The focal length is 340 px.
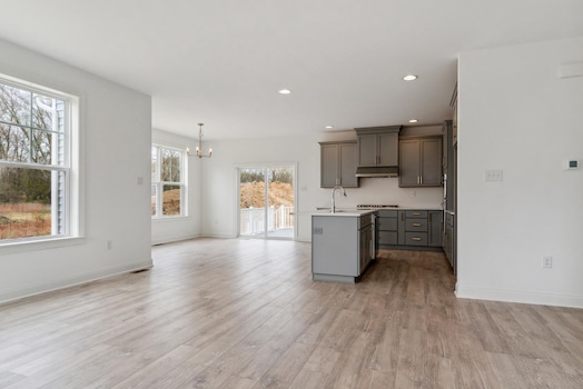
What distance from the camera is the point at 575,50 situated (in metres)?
3.26

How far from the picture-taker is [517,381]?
6.24 ft

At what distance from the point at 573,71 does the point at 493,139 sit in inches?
35.1

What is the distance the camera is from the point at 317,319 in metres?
2.91

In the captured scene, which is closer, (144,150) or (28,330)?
(28,330)

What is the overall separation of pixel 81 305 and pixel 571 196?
16.0ft

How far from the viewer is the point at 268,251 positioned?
21.8 feet

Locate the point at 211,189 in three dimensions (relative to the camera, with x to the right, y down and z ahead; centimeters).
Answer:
(-213, -13, 911)

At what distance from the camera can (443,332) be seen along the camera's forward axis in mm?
2610

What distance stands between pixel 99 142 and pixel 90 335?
2.69 m

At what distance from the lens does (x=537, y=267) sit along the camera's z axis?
334 cm

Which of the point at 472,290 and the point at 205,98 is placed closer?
the point at 472,290

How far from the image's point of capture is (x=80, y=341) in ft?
8.04

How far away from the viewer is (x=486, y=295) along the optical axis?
347 centimetres

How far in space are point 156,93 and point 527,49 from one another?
15.4 feet

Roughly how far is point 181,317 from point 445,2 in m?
3.39

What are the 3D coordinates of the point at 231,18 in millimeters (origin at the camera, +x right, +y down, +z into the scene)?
(-509, -1506, 2941)

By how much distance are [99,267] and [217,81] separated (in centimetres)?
287

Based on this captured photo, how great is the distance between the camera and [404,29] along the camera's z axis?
3.11 meters

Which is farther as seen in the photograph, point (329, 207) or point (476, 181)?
point (329, 207)

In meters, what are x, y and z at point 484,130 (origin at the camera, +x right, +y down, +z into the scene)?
(2.00, -0.66, 3.51)

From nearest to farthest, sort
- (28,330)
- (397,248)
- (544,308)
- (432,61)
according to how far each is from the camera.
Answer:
(28,330)
(544,308)
(432,61)
(397,248)

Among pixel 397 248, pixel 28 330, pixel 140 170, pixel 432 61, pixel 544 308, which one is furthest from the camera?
pixel 397 248
